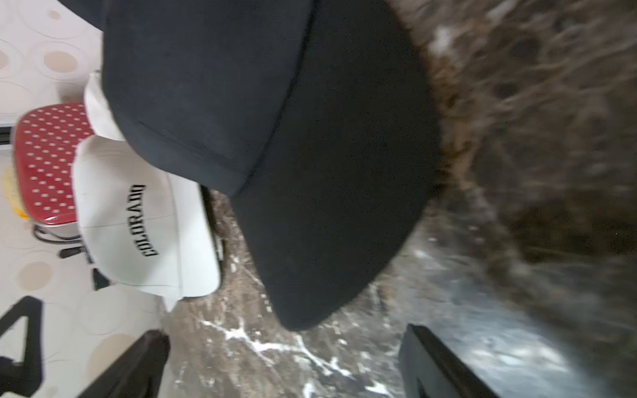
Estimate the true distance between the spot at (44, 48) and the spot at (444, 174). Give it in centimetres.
About 76.1 centimeters

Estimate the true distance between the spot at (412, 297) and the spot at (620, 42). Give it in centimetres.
About 10.1 centimeters

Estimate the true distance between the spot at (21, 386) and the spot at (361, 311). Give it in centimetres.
About 30.3 centimeters

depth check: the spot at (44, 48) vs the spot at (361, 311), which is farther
The spot at (44, 48)

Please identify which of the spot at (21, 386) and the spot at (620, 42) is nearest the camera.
The spot at (620, 42)

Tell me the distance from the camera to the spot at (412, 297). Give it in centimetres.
About 13.6 centimeters

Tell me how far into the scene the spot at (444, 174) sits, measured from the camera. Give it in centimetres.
About 11.5 centimeters

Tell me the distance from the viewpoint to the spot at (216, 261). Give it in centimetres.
About 28.9 centimeters

